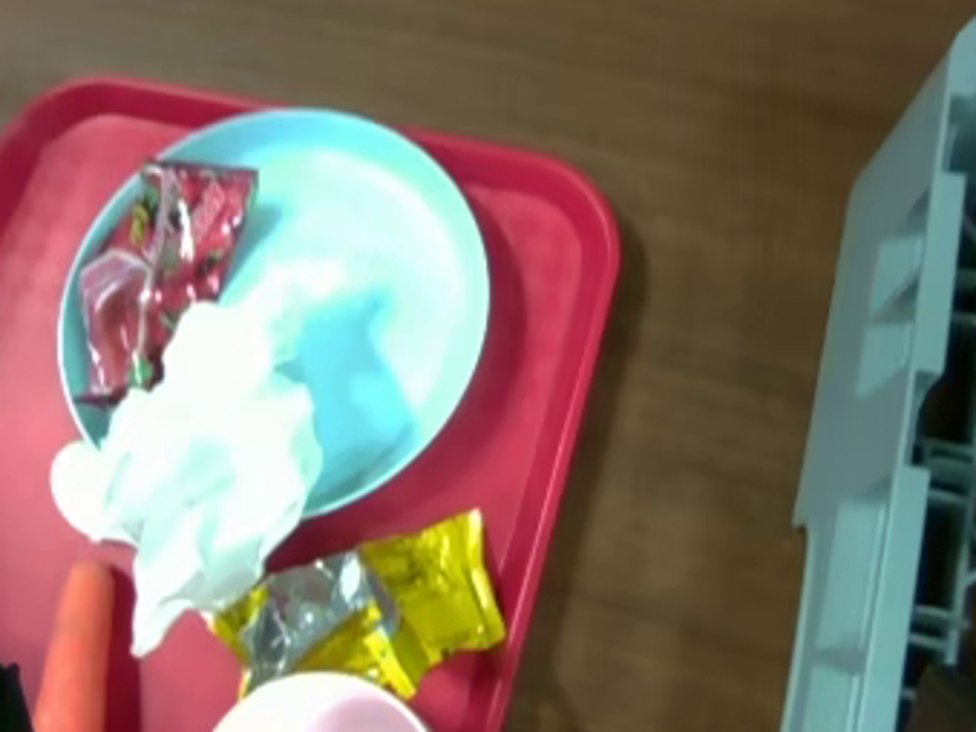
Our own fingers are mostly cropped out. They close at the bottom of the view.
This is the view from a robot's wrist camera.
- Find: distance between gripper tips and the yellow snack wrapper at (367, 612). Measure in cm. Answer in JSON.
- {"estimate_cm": 22.7}
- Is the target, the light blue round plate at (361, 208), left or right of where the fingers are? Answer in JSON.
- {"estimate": "left"}
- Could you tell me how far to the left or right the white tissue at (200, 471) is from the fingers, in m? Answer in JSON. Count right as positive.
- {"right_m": -0.095}
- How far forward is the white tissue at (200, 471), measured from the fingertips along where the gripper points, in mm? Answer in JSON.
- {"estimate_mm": 220}
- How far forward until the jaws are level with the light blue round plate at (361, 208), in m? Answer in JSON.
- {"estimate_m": 0.332}
